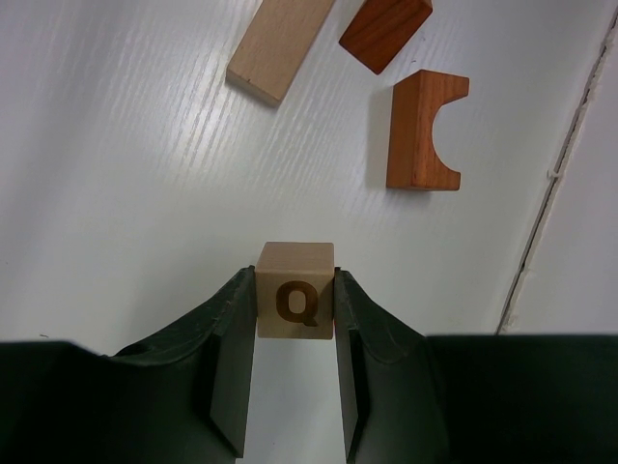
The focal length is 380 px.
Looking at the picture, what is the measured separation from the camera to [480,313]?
0.246 metres

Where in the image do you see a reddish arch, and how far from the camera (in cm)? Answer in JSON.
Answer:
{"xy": [420, 130], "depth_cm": 19.2}

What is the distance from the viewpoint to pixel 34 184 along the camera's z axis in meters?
0.173

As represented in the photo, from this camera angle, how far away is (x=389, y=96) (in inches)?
8.49

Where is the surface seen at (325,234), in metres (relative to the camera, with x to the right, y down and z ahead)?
(0.007, 0.001, 0.213)

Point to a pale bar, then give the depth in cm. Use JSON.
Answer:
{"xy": [281, 43], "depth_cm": 18.4}

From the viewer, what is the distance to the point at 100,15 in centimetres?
17.4

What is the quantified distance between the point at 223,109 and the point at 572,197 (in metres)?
0.232

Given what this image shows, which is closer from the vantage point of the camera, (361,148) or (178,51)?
(178,51)

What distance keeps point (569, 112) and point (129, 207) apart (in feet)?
0.910

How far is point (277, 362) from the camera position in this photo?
0.213 metres

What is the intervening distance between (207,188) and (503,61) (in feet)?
0.644

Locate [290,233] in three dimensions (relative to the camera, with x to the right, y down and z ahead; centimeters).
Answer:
(-1.2, 0.1, 20.8)

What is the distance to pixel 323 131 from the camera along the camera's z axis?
0.207 m

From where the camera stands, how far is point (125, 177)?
18.3cm

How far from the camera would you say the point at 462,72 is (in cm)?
22.7

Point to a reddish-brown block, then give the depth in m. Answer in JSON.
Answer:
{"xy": [385, 29], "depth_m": 0.197}

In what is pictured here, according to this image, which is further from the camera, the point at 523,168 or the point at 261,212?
the point at 523,168

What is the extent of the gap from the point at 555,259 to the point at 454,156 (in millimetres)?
104

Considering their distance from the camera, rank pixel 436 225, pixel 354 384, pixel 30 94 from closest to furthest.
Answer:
pixel 354 384
pixel 30 94
pixel 436 225
